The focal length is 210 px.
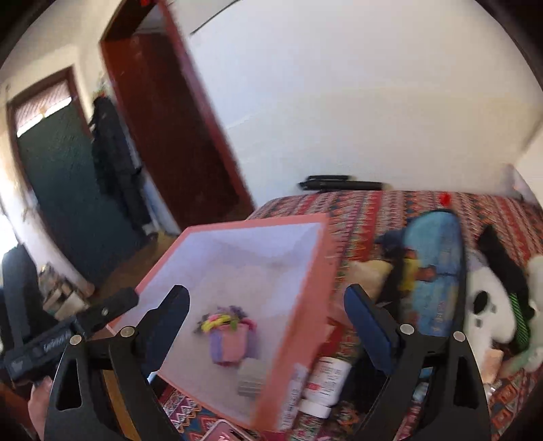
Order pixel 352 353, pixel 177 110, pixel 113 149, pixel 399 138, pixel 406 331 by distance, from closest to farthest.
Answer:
pixel 406 331, pixel 352 353, pixel 399 138, pixel 113 149, pixel 177 110

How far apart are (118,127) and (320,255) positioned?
1.773m

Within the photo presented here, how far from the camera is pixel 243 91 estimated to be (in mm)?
695

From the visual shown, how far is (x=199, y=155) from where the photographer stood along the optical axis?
174.2 centimetres

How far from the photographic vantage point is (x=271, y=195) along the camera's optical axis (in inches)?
38.55

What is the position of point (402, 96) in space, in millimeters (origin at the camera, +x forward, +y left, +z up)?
(425, -404, 398)

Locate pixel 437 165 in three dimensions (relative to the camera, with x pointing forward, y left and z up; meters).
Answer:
(0.479, -0.553, 0.211)

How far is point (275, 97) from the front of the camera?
0.656 metres

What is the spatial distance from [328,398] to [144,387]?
25.5 centimetres

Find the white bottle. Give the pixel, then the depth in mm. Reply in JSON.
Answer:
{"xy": [328, 377], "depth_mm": 217}

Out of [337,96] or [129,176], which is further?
[129,176]

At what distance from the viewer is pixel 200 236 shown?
431mm

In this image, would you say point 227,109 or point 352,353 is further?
point 227,109

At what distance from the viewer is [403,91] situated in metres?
0.412

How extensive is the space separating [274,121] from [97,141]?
1.705 m

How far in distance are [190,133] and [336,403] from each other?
77.39 inches

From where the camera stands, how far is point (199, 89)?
0.778 metres

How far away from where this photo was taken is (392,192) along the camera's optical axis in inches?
21.95
